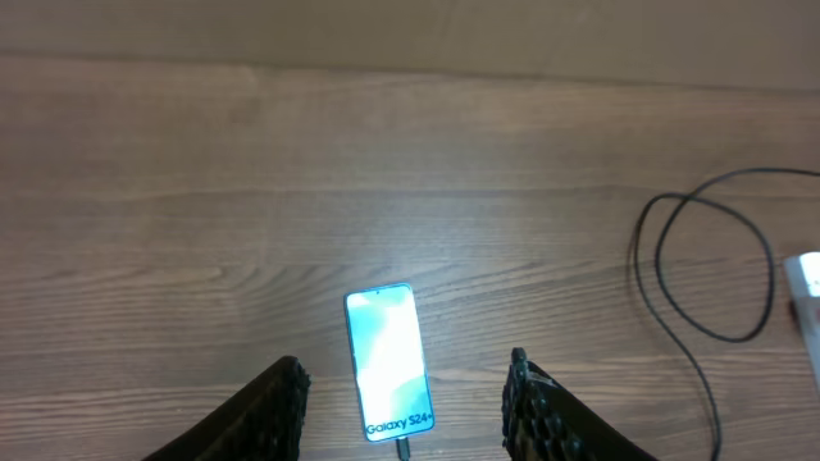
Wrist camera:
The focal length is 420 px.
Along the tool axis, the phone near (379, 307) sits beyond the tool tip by 309 mm.
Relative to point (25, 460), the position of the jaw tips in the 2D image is higher.
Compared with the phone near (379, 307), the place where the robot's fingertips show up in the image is lower.
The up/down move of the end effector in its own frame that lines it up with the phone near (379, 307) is 209 mm down.
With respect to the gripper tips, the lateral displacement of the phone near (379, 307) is 35 mm to the left.
